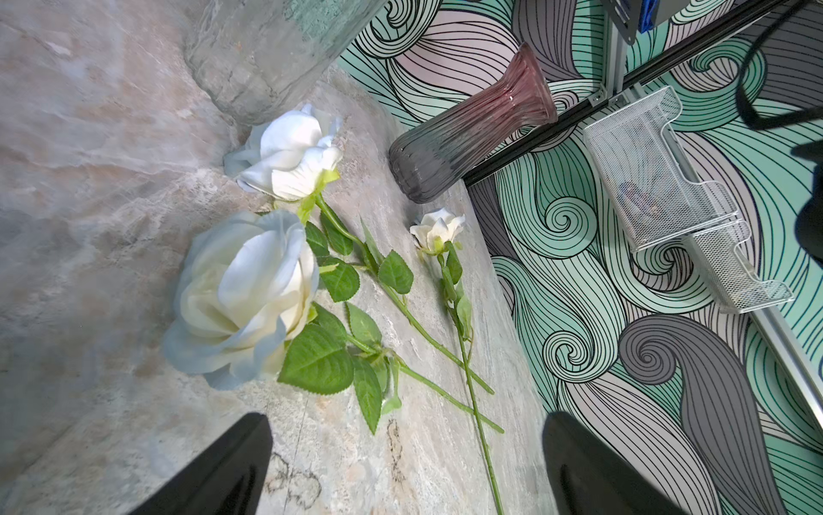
Mirror the photo across its vertical centre line. From the white rose at [247, 288], which way is the purple-brown vase at [438, 151] now, right or left?
=> left
Which side of the white rose at [247, 288], left or right in the camera view, faces away from the purple-brown vase at [438, 151]?
=> left
Does the white rose at [247, 288] fail to be nearer the camera than the purple-brown vase at [438, 151]?
=> no
